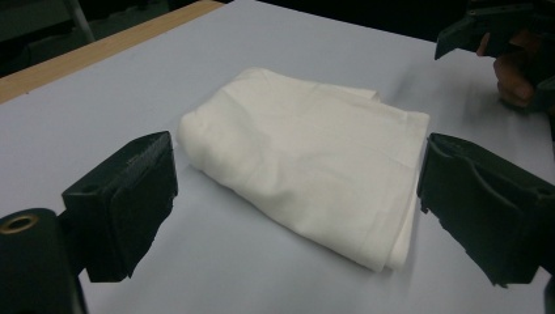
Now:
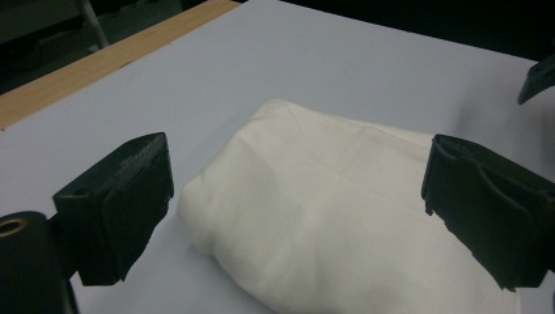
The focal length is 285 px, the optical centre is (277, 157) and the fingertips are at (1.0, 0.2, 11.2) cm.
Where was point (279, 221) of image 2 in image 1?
[254, 144]
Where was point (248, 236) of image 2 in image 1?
[230, 151]
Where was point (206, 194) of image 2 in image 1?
[198, 122]
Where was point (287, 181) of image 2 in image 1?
[260, 120]
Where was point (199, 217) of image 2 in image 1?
[193, 136]
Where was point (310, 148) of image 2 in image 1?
[278, 99]
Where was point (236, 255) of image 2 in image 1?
[222, 167]
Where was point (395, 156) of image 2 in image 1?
[341, 103]
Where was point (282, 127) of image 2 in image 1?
[256, 85]
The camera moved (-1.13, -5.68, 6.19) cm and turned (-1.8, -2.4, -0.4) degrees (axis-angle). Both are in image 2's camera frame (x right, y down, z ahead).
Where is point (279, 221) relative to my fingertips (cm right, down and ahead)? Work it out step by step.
In image 1: (254, 144)
Lens distortion: small
With the camera's turn undone = (254, 144) rotated by (1.8, 2.4, 0.4) degrees = (266, 135)
Shift in y = 135 - 221 = -86 px
Pixels from centre = 135 - 157 = -22 px
Depth = (focal length * move down - pixels from centre * move ahead) / shift = (285 * (-5.68) - (-22) * 6.19) / (-86) = (-1618.8 - (-136.18)) / (-86) = -1482.62 / (-86) = 17.2 cm
Right of the camera = (x - centre x) * depth / focal length = (279 - 277) * 17.2 / 285 = 0.1 cm
Down from the camera = (y - centre y) * depth / focal length = (221 - 157) * 17.2 / 285 = 3.9 cm
From the fingertips = (right, down, depth) - fingertips = (0.1, 3.9, 17.2) - (1.0, 0.2, 11.2) = (-0.9, 3.7, 6.0) cm
Would closing now pinch that exact spot? no
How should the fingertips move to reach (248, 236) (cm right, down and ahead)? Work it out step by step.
In image 1: (230, 151)
Lens distortion: small
With the camera's turn undone = (230, 151) rotated by (1.8, 2.4, 0.4) degrees = (242, 142)
Shift in y = 142 - 236 = -94 px
Pixels from centre = 142 - 157 = -15 px
Depth = (focal length * move down - pixels from centre * move ahead) / shift = (285 * (-5.68) - (-15) * 6.19) / (-94) = (-1618.8 - (-92.85)) / (-94) = -1525.95 / (-94) = 16.2 cm
Right of the camera = (x - centre x) * depth / focal length = (248 - 277) * 16.2 / 285 = -1.6 cm
Down from the camera = (y - centre y) * depth / focal length = (236 - 157) * 16.2 / 285 = 4.5 cm
From the fingertips = (right, down, depth) - fingertips = (-1.6, 4.5, 16.2) - (1.0, 0.2, 11.2) = (-2.6, 4.3, 5.0) cm
Would closing now pinch that exact spot? no
